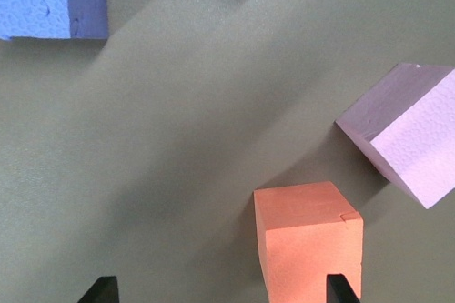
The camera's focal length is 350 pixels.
How far is the orange block @ (310, 230) from the tool's pointing line, up or down, in the wrist camera image? Measure in metres.
up 0.009m
Forward distance along the gripper's pointing direction, fingertips to the orange block @ (310, 230)? Measure in metres.
0.043m
so is the orange block @ (310, 230) left of the tool tip or what
Answer yes or no.
no
Q: fingertip offset to the pink block @ (421, 126) in gripper frame? Measure in metres.
right 0.107m, up 0.070m and forward 0.035m
